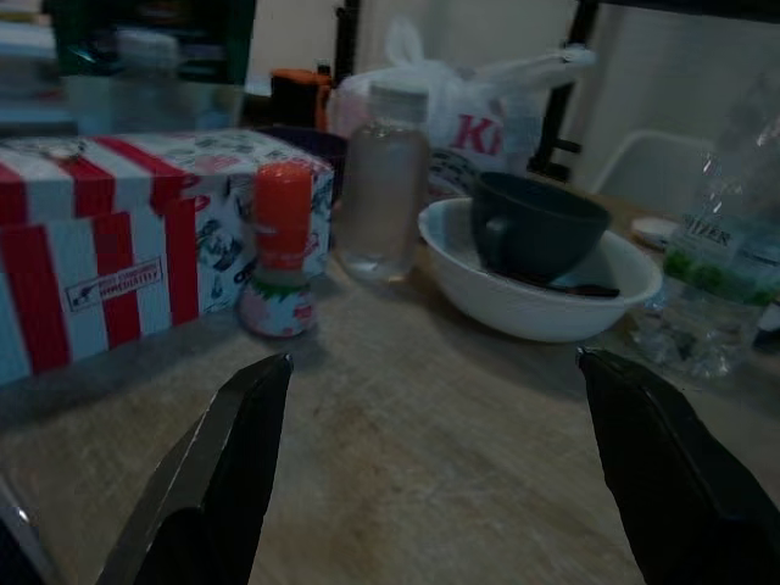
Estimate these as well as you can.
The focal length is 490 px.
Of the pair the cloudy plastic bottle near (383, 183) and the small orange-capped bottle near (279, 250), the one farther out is the cloudy plastic bottle.
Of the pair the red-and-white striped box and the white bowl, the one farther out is the white bowl.
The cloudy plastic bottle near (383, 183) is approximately 65 mm in width.
